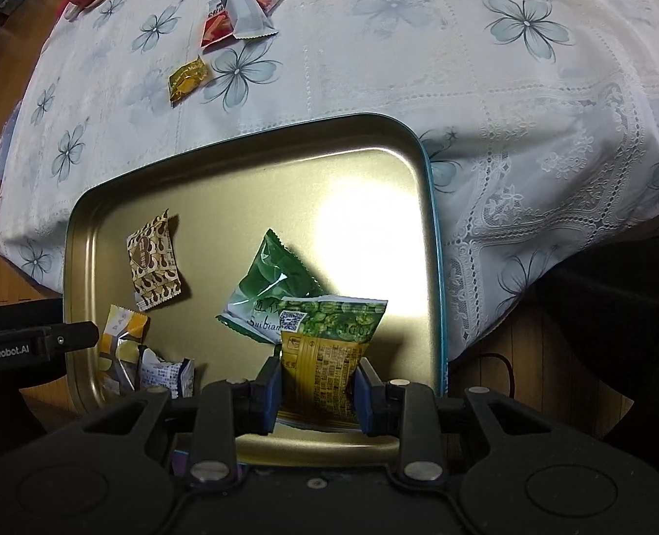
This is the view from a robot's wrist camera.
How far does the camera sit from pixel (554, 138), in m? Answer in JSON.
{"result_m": 0.207}
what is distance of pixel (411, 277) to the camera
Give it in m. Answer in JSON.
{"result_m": 0.218}
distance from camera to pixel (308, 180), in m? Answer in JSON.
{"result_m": 0.244}
